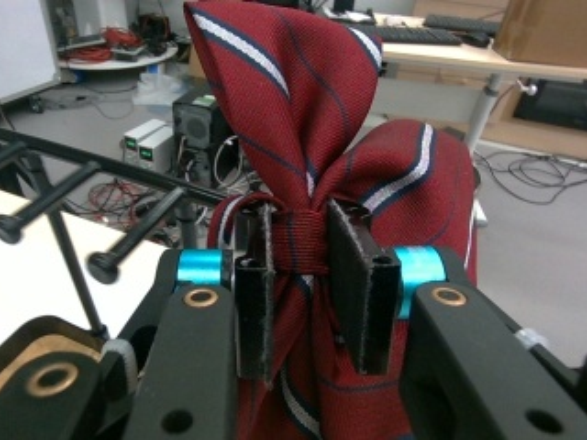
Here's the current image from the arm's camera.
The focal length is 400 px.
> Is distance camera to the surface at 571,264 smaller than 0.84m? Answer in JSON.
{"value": false}
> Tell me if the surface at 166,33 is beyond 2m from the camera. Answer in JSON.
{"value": true}
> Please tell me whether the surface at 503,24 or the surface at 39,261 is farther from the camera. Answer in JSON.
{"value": "surface at 503,24"}
